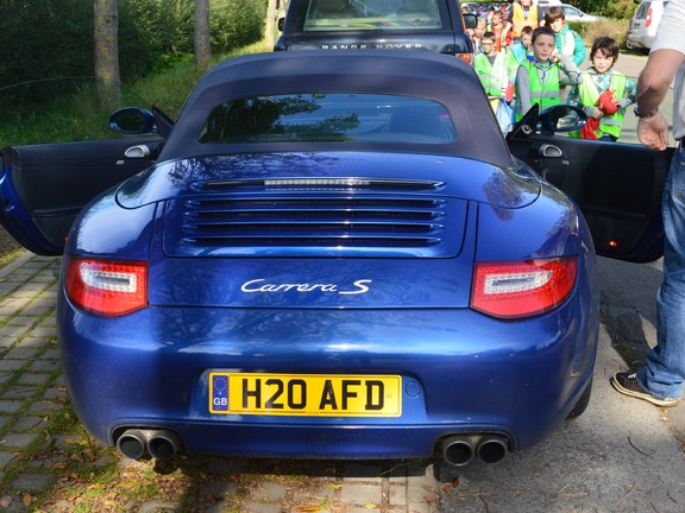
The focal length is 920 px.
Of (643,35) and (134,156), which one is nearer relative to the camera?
(134,156)

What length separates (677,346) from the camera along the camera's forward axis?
13.5 ft

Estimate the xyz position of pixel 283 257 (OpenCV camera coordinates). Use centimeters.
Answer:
(-19, 0, 295)

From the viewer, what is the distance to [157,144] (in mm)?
5051

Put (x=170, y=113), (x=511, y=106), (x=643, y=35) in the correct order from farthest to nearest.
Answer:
(x=643, y=35), (x=170, y=113), (x=511, y=106)

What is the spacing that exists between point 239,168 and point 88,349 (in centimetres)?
94

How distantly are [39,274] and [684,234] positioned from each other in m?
4.29

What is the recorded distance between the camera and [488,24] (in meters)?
19.5

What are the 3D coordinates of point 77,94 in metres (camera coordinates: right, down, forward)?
(-2.21, -1.36, 7.65)

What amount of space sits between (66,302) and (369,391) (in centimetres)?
108

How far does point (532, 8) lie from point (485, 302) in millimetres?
16353

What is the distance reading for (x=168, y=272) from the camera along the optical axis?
2.94 m

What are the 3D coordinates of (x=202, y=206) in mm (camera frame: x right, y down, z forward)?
(-487, -176, 3192)

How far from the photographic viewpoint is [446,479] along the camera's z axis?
3518mm

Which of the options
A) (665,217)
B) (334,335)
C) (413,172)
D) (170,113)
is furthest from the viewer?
(170,113)

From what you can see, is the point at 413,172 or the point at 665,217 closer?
the point at 413,172

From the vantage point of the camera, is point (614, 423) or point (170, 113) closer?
point (614, 423)

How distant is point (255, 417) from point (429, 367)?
57cm

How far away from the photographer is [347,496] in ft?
11.0

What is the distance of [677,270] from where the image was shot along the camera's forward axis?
403 cm

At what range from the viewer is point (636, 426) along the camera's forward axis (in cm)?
405

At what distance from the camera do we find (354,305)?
284 centimetres

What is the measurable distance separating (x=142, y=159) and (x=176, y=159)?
1182mm
